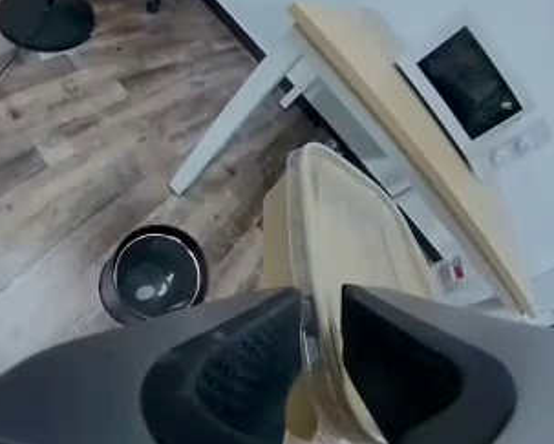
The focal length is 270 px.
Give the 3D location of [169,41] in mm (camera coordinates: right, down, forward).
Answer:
(-634, -955, 1306)

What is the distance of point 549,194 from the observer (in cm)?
137.2

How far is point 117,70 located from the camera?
1064mm

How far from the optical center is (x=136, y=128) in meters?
1.04

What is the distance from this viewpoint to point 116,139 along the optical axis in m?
0.98

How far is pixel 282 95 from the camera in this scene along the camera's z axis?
1745mm

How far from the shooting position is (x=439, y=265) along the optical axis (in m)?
1.97

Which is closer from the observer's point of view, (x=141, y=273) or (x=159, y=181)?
(x=141, y=273)

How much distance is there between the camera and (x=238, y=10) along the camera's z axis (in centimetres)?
156.1

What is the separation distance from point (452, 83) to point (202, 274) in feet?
2.79

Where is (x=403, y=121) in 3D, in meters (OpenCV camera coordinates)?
(0.242, -0.189, 0.476)

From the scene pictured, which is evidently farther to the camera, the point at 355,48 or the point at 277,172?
the point at 277,172

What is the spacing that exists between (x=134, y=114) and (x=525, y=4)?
202.8 cm

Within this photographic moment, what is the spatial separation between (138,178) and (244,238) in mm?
471

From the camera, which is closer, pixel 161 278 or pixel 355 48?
pixel 355 48

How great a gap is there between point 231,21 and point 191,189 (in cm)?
134.3

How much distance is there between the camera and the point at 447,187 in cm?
50.3

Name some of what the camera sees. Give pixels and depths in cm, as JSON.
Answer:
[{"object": "trash bin", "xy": [154, 276], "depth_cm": 89.1}]
